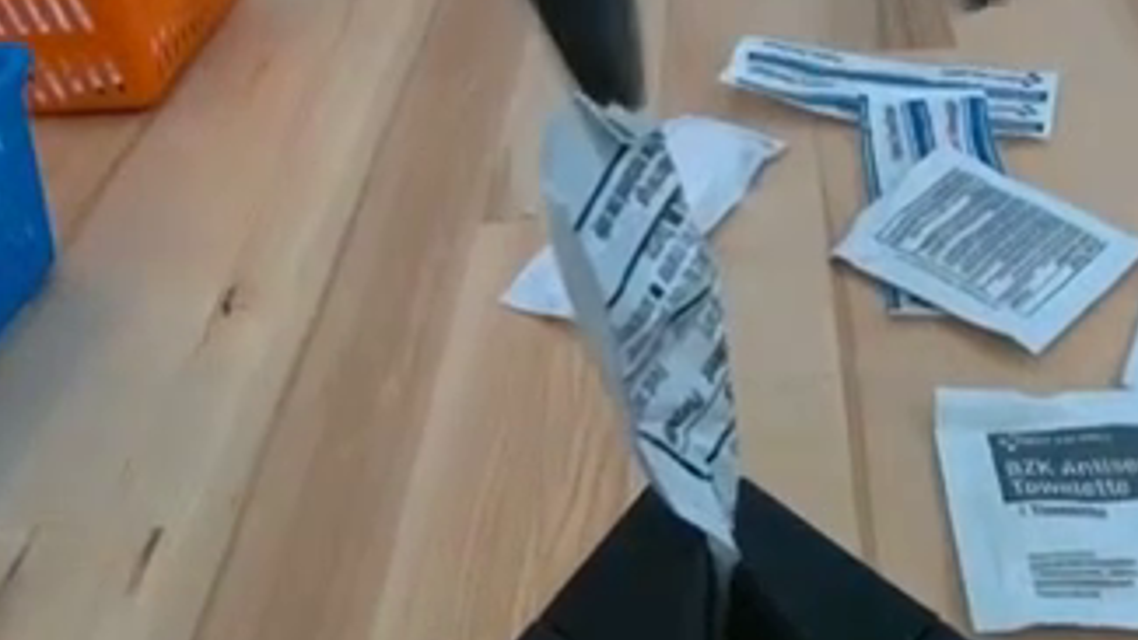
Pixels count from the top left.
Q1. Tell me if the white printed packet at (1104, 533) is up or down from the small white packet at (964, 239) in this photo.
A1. Down

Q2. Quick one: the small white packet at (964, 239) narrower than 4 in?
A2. Yep

